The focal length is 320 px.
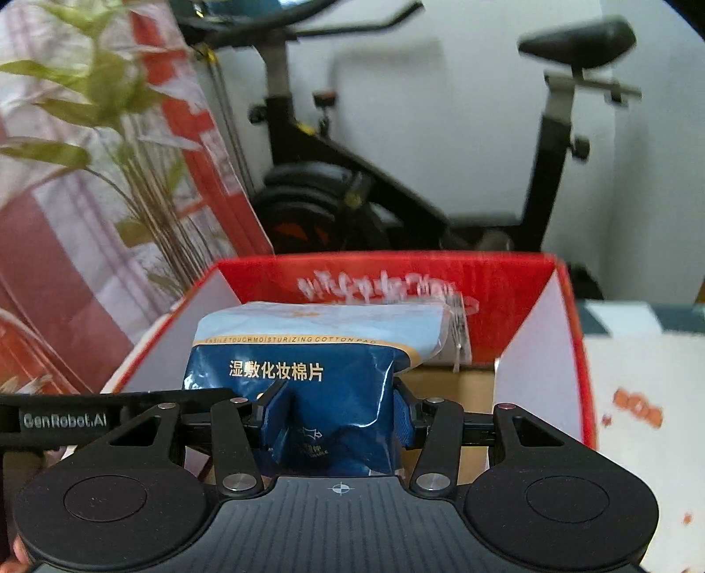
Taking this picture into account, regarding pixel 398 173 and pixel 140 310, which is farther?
pixel 398 173

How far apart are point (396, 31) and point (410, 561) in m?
1.006

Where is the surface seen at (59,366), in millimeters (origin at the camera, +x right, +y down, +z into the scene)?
(-412, 90, 347)

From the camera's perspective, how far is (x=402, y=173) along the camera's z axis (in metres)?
0.945

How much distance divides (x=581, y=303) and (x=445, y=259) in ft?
0.805

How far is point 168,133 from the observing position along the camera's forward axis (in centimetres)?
49.0

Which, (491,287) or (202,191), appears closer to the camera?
(491,287)

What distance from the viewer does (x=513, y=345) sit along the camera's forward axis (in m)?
0.247

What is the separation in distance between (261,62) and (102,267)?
816mm

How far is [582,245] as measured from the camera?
32.62 inches

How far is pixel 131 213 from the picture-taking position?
455 millimetres

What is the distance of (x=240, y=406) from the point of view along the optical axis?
9.5 cm

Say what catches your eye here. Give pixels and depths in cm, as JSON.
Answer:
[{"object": "open box", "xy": [569, 353], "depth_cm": 15.2}, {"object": "pack", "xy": [309, 375], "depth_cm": 14.6}]

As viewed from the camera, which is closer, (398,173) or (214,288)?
(214,288)

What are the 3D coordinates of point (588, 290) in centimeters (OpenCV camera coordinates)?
(78.0, -4.4, 80.0)

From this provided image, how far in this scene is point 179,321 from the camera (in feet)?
0.913

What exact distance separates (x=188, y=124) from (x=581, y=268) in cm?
117.5

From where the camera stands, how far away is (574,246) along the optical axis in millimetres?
847
